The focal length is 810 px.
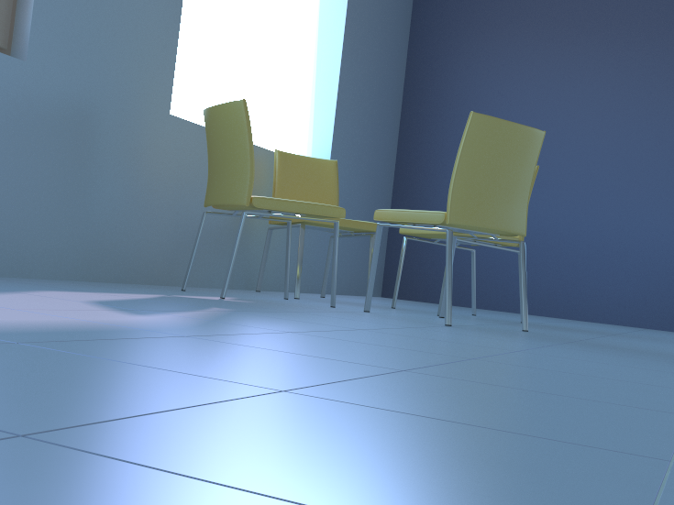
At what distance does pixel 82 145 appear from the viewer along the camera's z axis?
2.97 meters

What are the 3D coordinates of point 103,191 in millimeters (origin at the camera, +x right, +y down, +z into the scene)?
(-876, -230, 3078)

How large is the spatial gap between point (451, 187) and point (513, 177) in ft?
0.83

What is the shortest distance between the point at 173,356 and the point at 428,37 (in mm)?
4840

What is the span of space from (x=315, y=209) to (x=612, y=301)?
104 inches

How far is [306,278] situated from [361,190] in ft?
2.76

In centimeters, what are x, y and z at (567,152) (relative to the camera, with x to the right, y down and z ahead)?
(145, -63, 508)

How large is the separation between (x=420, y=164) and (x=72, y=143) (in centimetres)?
300

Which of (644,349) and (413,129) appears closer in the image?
(644,349)

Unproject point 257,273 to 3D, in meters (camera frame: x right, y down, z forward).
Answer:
(-0.40, 0.11, 4.11)

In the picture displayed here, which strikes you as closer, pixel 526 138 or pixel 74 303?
pixel 74 303

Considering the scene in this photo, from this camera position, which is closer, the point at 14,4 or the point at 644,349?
the point at 644,349

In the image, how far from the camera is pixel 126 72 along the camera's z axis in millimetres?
3135

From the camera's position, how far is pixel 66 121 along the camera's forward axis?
114 inches

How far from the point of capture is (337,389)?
3.04 ft

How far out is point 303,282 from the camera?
4.56 meters

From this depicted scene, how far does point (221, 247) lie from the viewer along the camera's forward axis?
3.81m

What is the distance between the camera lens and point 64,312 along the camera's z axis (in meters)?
1.59

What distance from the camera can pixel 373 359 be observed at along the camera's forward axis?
1.30 m

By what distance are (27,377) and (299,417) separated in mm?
273

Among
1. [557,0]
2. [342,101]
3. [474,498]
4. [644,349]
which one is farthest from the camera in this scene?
[557,0]

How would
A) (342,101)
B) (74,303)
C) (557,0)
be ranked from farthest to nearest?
(557,0) > (342,101) > (74,303)

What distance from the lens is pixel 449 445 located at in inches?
26.2
